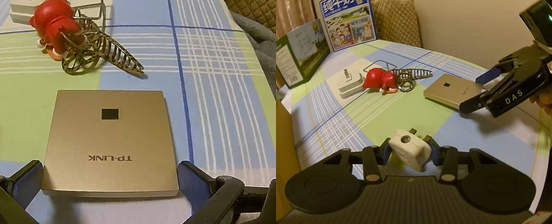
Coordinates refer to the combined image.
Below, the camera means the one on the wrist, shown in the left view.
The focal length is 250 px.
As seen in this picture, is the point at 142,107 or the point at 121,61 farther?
the point at 121,61

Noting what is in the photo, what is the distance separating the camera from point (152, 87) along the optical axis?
0.225m

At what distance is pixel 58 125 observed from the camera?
0.520 feet

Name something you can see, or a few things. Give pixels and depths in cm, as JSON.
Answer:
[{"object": "red figurine", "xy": [54, 26], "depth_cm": 23.2}, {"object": "white charger", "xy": [34, 2], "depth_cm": 27.1}, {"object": "striped hair clip", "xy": [105, 52], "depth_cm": 23.9}, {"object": "flat gold TP-LINK box", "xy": [111, 137], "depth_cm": 15.8}]

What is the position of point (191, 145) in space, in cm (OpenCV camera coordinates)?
(4.1, 2.6, 19.1)

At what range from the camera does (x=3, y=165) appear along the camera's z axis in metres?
0.176

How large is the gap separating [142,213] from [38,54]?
7.72 inches

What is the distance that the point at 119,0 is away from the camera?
0.317m

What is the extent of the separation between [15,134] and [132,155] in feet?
0.352

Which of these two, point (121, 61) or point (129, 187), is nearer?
point (129, 187)

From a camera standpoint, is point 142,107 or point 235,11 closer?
point 142,107

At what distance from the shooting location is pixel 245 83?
0.231 metres

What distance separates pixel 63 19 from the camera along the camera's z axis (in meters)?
0.237

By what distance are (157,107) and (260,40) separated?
0.612m

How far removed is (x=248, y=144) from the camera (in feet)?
0.626

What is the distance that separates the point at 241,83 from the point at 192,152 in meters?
0.093

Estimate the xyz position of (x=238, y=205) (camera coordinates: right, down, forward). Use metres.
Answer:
(0.040, 0.036, 0.089)

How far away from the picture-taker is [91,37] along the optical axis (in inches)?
9.39
